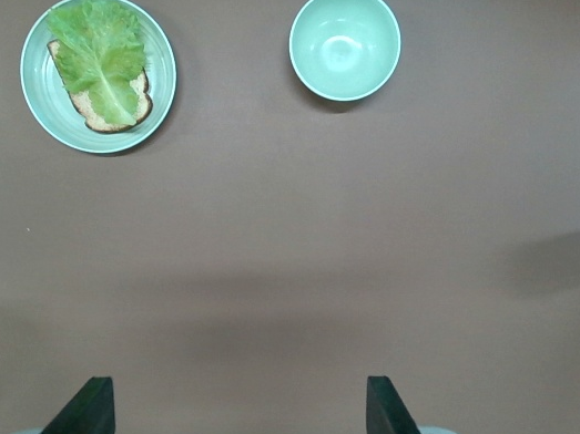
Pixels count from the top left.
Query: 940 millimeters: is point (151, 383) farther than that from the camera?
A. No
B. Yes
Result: A
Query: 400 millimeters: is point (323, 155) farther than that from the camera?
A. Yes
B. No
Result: A
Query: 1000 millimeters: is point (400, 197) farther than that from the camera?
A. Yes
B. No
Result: B
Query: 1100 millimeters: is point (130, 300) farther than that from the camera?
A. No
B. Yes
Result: A
